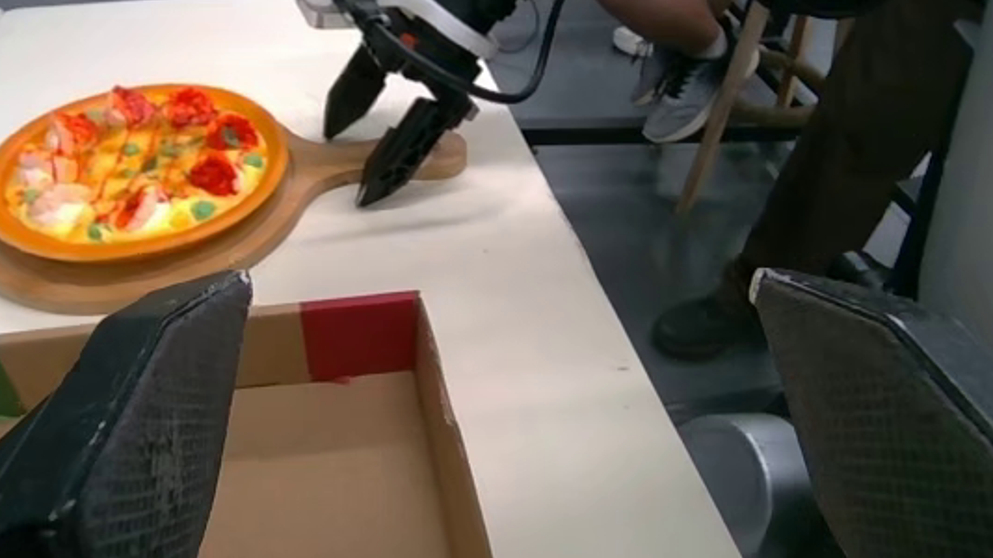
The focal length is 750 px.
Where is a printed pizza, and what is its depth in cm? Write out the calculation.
Pixel: (153, 162)
Edge pixels: (13, 172), (266, 155)
Size in the image = √((266 − 13)² + (172 − 155)²) = 254 px
Physical size ≈ 13.7 cm
Depth = focal length × physical size / size in the image = 750 × 13.7 / 254 = 40.5 cm
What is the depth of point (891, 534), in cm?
7.3
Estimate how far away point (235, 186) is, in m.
0.401
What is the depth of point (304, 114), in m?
0.509
